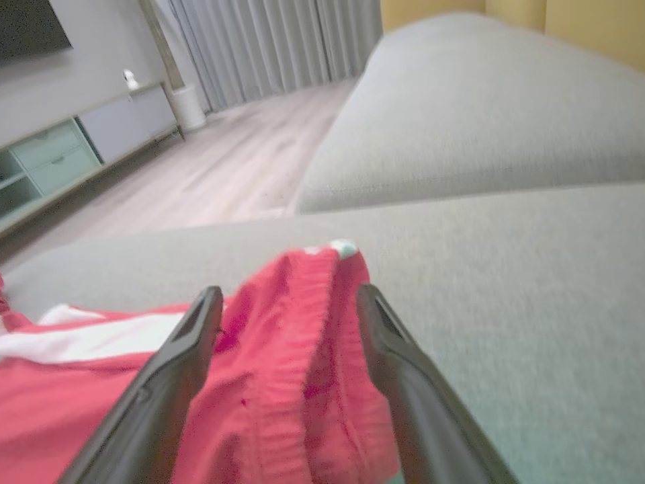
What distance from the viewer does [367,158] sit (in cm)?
50.8

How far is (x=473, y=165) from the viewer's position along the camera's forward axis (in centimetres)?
44.5

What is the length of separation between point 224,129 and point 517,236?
291.6 cm

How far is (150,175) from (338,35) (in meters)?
2.21

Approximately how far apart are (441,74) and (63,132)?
2100mm

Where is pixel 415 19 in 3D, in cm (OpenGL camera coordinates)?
(59.6, 143.9, -231.6)

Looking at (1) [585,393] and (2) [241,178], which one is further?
(2) [241,178]

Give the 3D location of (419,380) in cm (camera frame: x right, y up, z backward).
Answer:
(2.1, -3.0, -7.3)

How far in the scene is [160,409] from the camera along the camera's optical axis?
0.205 feet

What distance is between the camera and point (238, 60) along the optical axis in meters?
3.51

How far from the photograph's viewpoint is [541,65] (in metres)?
0.64

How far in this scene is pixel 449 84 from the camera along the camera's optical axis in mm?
665

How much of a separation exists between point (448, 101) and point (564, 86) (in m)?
0.16

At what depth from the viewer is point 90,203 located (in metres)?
2.00

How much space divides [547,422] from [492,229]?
0.482 ft

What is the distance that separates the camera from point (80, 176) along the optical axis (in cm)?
192.2

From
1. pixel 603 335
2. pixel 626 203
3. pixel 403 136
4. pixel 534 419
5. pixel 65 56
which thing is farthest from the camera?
pixel 65 56

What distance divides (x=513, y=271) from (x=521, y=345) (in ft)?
0.19

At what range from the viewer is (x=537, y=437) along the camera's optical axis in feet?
0.42

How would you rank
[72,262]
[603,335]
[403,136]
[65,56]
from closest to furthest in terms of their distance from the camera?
[603,335], [72,262], [403,136], [65,56]

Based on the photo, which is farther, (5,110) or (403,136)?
(5,110)

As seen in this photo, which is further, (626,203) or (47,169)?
(47,169)

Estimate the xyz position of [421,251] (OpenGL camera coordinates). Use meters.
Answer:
(0.069, -0.007, -0.244)
